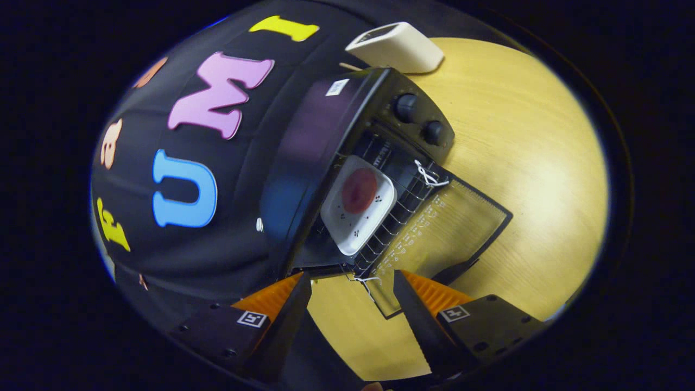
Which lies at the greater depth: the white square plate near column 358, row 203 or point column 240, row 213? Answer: Point column 240, row 213.
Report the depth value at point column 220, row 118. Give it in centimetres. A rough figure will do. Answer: About 40 centimetres.
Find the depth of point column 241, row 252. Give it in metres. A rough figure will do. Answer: About 0.67 metres.
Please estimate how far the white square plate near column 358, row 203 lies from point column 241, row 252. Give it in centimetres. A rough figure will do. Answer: About 68 centimetres.
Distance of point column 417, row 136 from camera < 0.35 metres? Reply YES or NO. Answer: YES.
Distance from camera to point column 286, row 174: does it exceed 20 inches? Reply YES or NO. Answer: NO.
